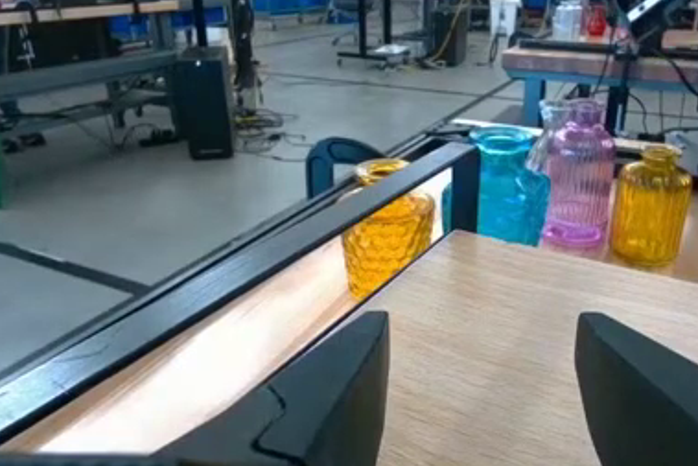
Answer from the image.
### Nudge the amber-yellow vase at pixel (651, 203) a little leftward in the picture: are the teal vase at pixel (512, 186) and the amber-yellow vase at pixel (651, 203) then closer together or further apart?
closer together

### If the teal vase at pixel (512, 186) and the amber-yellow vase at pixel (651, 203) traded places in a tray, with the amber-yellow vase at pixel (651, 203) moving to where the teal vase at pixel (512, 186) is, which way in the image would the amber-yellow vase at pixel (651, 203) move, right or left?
left

